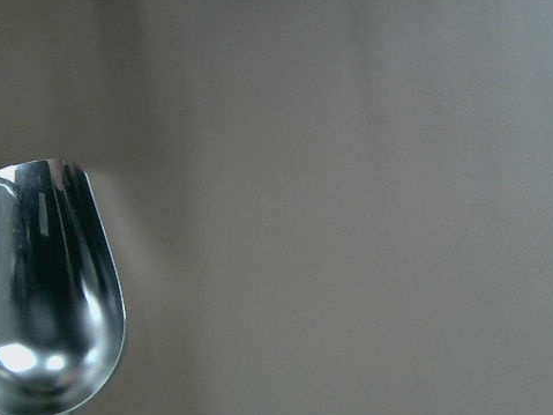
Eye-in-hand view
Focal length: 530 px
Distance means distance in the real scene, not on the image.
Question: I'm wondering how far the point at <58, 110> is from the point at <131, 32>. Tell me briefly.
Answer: Roughly 6.5 cm in a straight line.

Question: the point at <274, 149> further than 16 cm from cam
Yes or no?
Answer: Yes.

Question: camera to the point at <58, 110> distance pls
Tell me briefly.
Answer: Maybe 33.6 cm.

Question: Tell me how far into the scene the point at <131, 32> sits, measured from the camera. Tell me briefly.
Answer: It's about 33.3 cm away.

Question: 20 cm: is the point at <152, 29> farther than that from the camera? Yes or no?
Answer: Yes.

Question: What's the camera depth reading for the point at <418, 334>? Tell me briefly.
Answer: Estimated at 33.5 cm.

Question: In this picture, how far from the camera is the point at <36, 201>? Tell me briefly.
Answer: Its depth is about 32.4 cm.

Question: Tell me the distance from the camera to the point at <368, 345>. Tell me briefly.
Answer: Roughly 33.6 cm.

